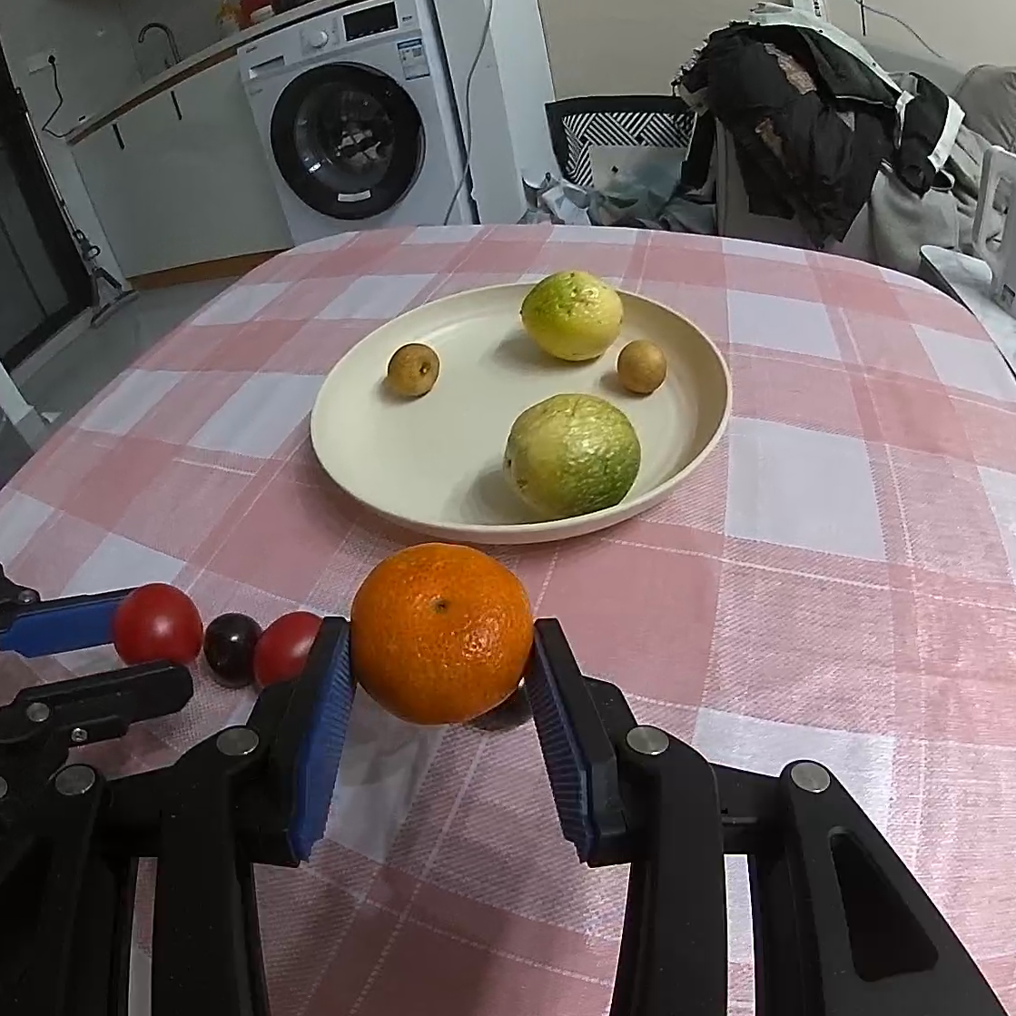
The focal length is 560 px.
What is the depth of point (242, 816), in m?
0.066
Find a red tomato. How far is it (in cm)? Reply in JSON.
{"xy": [158, 625], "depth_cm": 14.8}
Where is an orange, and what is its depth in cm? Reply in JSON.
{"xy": [440, 616], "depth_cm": 10.7}
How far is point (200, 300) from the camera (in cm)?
190.9
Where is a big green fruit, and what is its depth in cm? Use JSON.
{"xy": [572, 457], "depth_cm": 18.1}
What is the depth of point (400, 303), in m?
0.392
